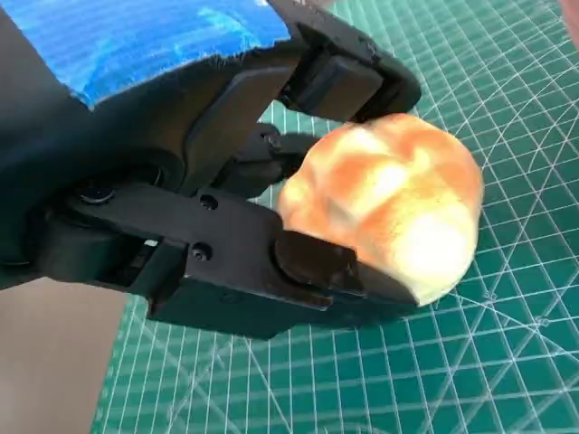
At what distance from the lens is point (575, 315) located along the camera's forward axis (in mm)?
103
